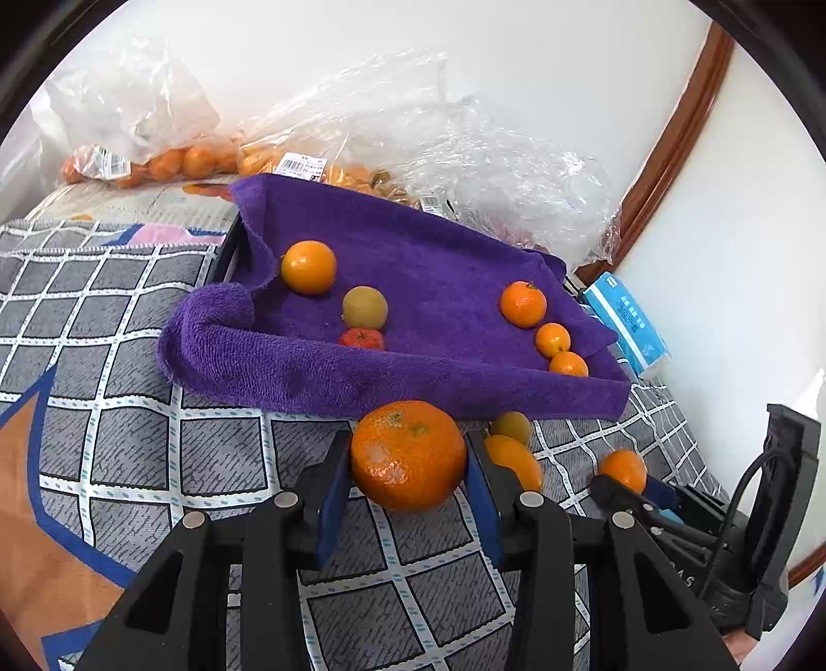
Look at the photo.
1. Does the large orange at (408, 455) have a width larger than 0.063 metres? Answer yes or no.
No
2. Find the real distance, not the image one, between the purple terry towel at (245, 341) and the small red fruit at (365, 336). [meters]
The straight-line distance between the purple terry towel at (245, 341) and the small red fruit at (365, 336) is 0.062 metres.
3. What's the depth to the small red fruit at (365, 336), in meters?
The depth of the small red fruit at (365, 336) is 0.154 metres.
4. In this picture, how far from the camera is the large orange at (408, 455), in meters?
The large orange at (408, 455) lies at roughly 0.097 metres from the camera.
